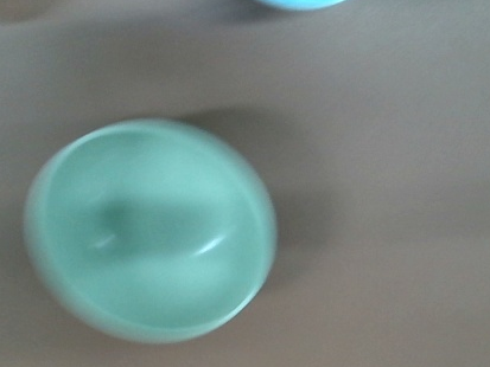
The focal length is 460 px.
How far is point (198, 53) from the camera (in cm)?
25.9
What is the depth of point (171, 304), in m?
0.311
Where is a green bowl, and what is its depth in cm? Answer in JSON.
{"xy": [151, 227], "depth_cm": 30.7}
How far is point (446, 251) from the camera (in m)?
0.305
